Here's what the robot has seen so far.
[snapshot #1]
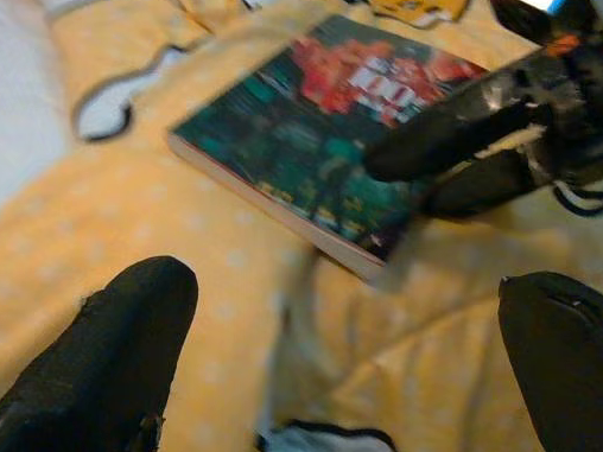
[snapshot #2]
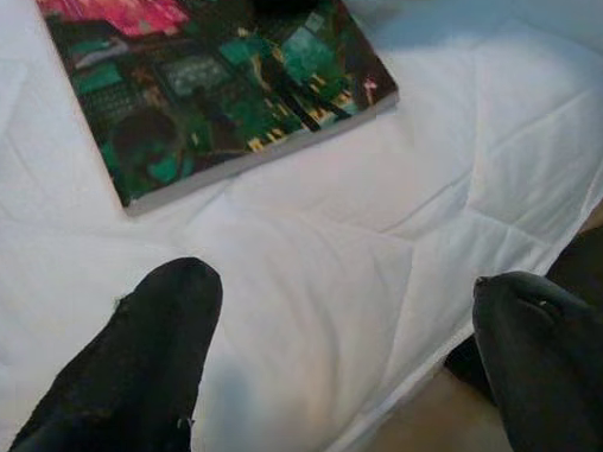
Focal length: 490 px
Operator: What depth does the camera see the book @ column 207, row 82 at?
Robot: The estimated depth of the book @ column 207, row 82 from the camera is 0.226 m.
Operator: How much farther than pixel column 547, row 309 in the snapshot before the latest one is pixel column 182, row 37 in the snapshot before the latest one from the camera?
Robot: The additional distance from the camera to pixel column 182, row 37 in the snapshot before the latest one, beyond pixel column 547, row 309 in the snapshot before the latest one, is 0.295 m.
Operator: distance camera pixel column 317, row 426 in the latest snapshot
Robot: The z-distance from the camera to pixel column 317, row 426 in the latest snapshot is 0.198 m.
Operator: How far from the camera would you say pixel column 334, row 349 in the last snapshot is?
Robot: Pixel column 334, row 349 in the last snapshot has a depth from the camera of 0.202 m.
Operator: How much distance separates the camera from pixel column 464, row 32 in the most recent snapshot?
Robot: The depth of pixel column 464, row 32 in the most recent snapshot is 0.260 m.
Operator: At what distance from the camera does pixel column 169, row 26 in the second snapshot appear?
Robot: Pixel column 169, row 26 in the second snapshot is at a depth of 0.240 m.
